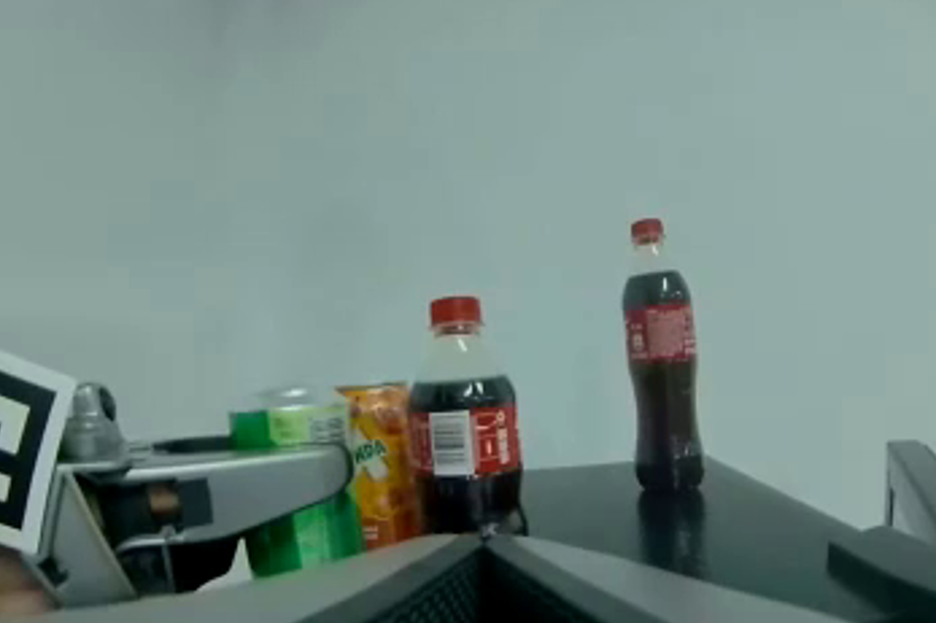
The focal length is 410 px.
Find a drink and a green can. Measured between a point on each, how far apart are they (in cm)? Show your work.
Drink: pixel (654, 298), depth ~ 33.1 cm
Green can: pixel (284, 419), depth ~ 18.2 cm
Offset in the image plane ~ 24.8 cm
Depth offset = 33.1 - 18.2 = 14.9 cm
Straight-line distance = sqrt(offset in the image plane**2 + depth offset**2) = sqrt(24.8**2 + 14.9**2) = 28.9 cm
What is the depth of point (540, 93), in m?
0.719
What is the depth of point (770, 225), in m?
0.628
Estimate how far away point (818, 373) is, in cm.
60.3
